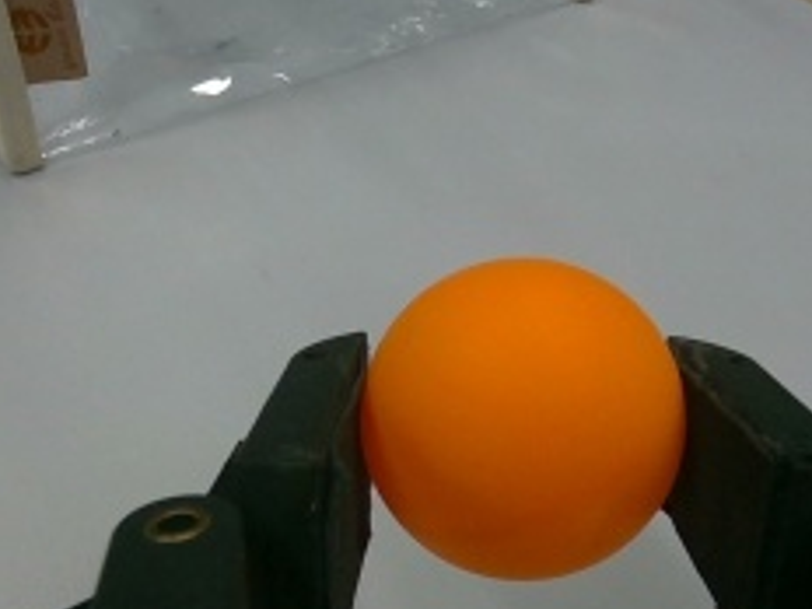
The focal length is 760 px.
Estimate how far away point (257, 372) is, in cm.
20.3
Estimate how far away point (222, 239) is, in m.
0.231
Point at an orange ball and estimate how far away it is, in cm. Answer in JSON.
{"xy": [523, 414], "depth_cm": 7.6}
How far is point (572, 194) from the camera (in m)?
0.260
